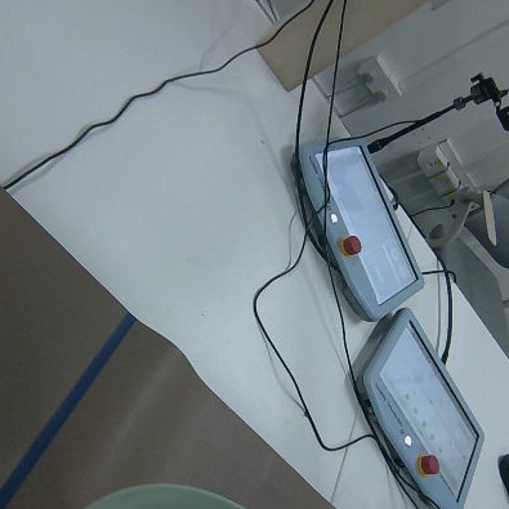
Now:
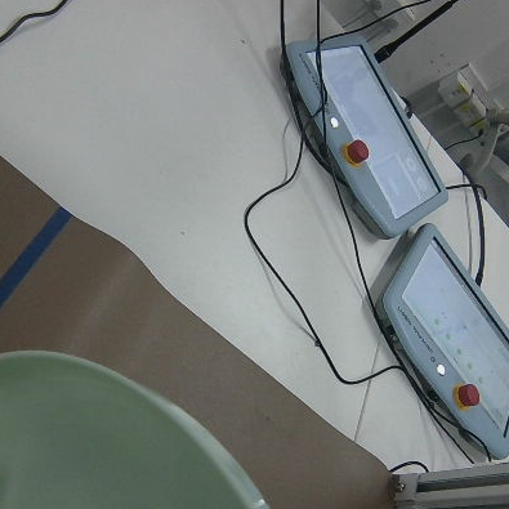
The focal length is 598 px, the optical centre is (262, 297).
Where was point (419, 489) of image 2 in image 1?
out of view
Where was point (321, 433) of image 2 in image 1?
[313, 502]
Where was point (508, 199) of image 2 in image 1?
[472, 269]
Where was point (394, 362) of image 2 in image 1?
[369, 431]
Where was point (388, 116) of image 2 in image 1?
[378, 210]
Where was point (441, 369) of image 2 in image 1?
[408, 440]
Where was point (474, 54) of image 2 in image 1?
[453, 133]
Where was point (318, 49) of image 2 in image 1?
[325, 151]
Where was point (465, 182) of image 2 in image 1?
[439, 268]
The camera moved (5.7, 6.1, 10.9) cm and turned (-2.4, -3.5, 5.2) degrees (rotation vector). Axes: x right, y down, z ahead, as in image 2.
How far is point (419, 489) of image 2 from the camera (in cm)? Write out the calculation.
Same point in image 1: out of view, so can't triangulate
Depth by eye ≈ 53.4 cm
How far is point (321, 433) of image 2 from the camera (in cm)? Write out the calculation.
Same point in image 1: (313, 502)
Lens distortion: small
Without the rotation = (313, 502) rotated by (2.4, 3.5, -5.2) degrees = (366, 469)
Shift in x = 366 − 321 = 45 px
Pixels from centre = 366 − 262 = 104 px
Depth = (focal length × move right − pixels from centre × move ahead) / shift = (598 × 5.7 − 104 × 10.9) / 45 = (3408.6 − 1133.6) / 45 = 2275 / 45 = 50.6 cm
